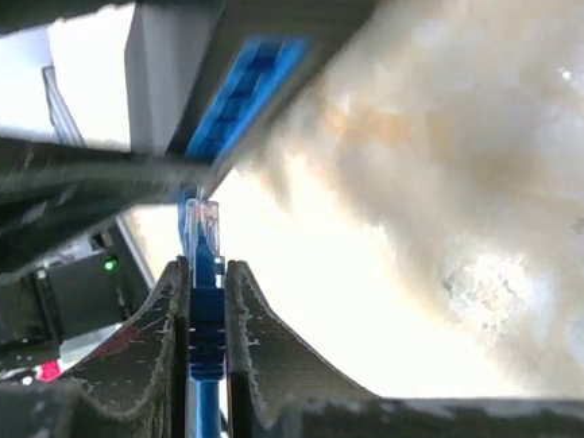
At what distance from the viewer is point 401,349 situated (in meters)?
0.166

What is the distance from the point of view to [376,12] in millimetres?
133

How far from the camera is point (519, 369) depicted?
12.8 centimetres

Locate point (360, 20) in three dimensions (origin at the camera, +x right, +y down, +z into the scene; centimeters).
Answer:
(1.2, -3.6, 10.5)

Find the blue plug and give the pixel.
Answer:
(198, 221)

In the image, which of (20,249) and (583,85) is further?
(20,249)

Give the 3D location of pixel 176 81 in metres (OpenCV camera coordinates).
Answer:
(-0.029, -0.034, 0.140)

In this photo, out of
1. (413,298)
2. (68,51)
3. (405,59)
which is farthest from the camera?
(68,51)

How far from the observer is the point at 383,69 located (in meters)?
0.137

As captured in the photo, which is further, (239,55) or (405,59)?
(405,59)

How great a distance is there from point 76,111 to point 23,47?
0.530ft

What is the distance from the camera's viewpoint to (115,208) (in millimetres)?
170

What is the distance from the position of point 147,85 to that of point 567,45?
0.405ft

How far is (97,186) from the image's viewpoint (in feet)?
0.514

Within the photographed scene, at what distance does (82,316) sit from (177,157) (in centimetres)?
33.4

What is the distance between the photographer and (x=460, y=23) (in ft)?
0.376

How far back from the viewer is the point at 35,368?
1.426 ft

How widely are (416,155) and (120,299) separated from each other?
1.228ft
